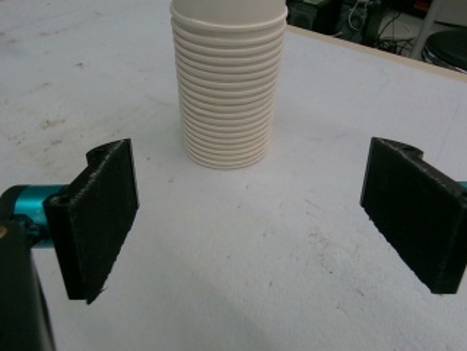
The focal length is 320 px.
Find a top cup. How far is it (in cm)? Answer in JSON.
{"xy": [210, 15], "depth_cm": 17.0}
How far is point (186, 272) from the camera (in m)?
0.184
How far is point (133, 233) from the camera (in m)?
0.202
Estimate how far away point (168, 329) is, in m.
0.162
